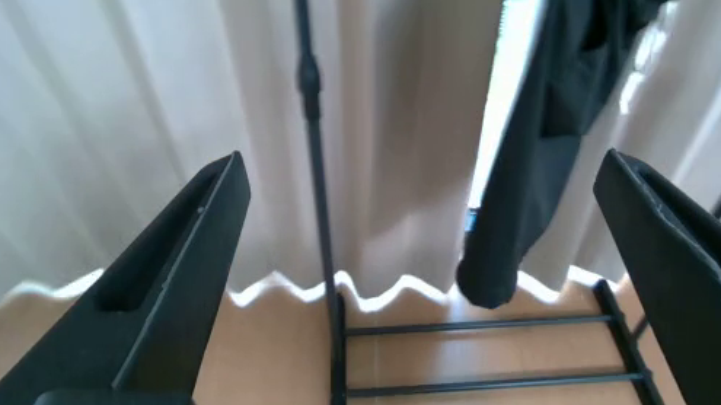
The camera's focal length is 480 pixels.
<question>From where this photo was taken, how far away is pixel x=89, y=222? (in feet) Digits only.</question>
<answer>4.1</answer>
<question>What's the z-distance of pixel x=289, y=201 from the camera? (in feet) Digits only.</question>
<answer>3.8</answer>
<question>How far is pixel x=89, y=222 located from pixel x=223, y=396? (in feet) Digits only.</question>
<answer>1.8</answer>
